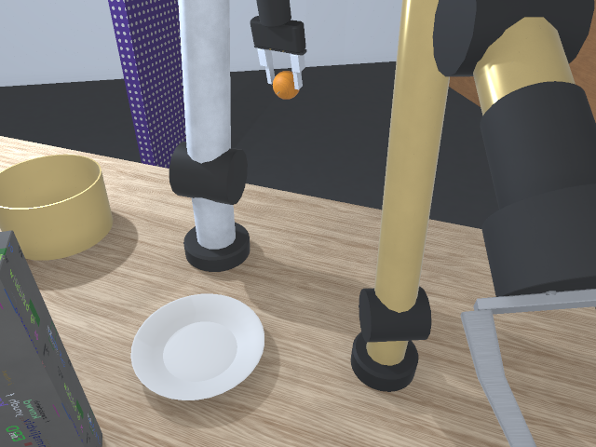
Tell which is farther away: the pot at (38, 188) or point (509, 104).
The pot at (38, 188)
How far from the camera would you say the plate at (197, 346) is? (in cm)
64.7 cm
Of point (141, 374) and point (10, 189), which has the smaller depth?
Point (141, 374)
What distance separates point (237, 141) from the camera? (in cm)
273.3 cm
